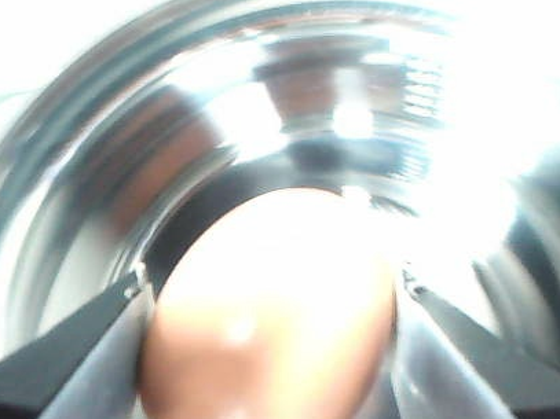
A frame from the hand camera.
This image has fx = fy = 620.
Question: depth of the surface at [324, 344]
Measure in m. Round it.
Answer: Around 0.10 m

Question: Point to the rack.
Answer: Rack not found

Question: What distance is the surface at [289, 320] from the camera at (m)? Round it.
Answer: Around 0.11 m

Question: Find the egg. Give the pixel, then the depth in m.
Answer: [271, 315], 0.11 m

